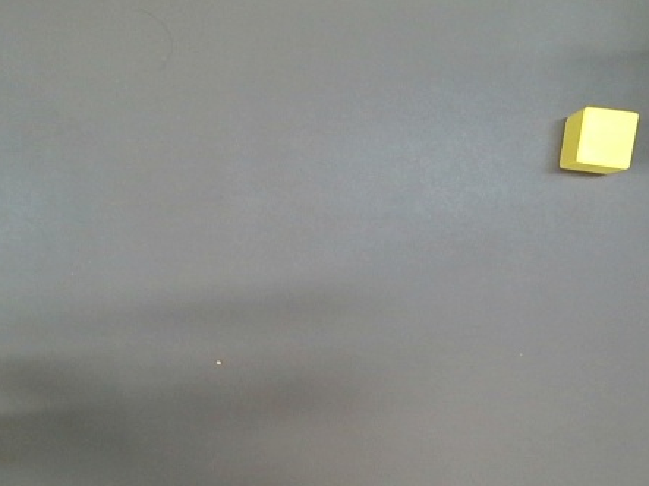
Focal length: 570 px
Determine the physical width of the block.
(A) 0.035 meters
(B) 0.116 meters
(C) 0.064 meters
C
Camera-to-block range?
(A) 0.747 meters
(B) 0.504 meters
B
